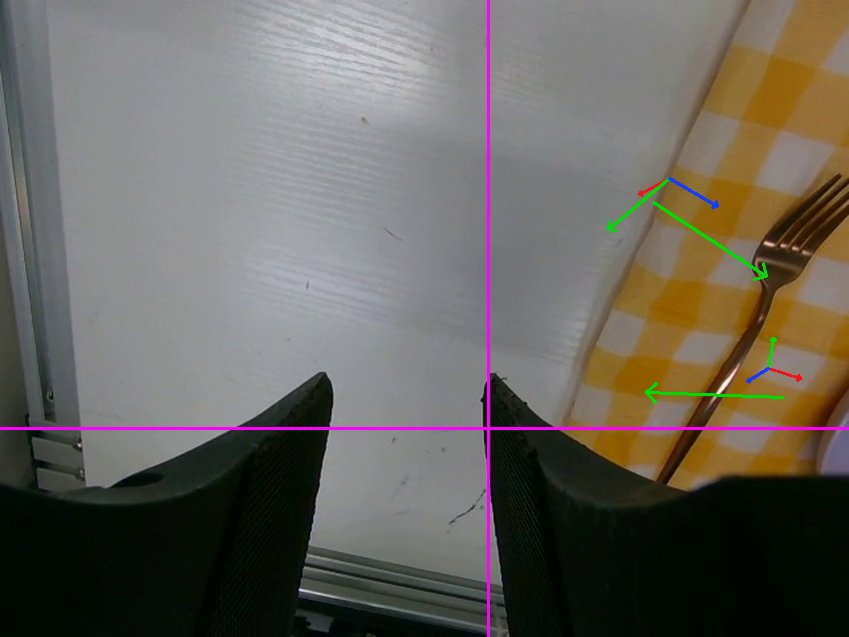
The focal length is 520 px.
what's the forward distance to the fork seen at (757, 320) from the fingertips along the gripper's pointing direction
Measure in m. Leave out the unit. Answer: 0.094
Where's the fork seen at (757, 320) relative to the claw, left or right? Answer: right
